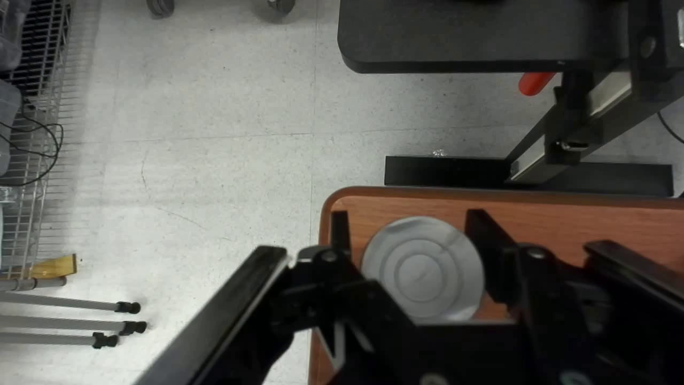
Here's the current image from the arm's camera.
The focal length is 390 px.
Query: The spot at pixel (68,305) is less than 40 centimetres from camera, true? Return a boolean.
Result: false
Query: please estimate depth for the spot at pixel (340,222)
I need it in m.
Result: Around 0.156 metres.
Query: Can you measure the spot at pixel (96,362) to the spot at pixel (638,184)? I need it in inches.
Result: Somewhere around 53.3 inches.
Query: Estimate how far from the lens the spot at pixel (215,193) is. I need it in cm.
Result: The spot at pixel (215,193) sits about 102.1 centimetres away.
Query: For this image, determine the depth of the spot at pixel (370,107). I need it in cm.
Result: Roughly 99.8 centimetres.
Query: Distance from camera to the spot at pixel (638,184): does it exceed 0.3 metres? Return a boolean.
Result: true
